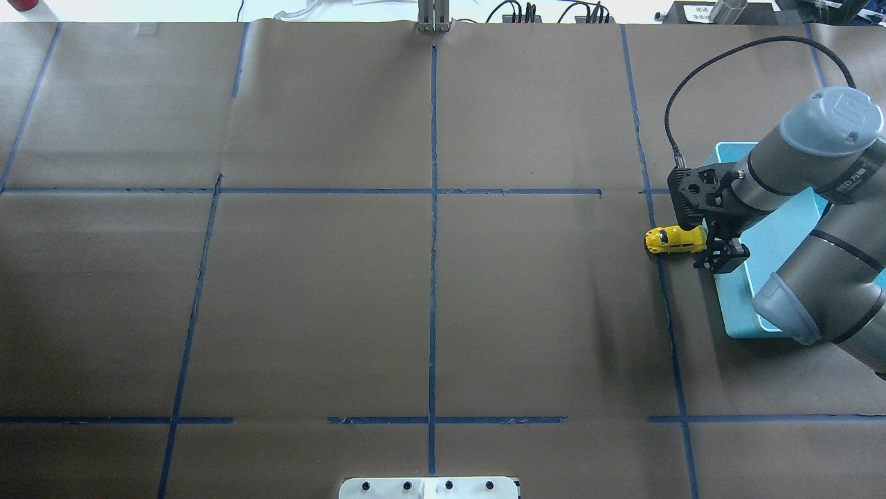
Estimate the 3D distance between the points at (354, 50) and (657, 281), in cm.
75.4
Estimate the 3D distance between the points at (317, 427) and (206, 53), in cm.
79.2
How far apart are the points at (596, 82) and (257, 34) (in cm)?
71.1
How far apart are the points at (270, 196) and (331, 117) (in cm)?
19.9
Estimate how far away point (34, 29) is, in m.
1.023
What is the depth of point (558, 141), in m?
0.938
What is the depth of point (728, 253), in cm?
66.9
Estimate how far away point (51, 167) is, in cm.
90.0
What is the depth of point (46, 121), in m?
0.939
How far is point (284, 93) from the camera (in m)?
0.973
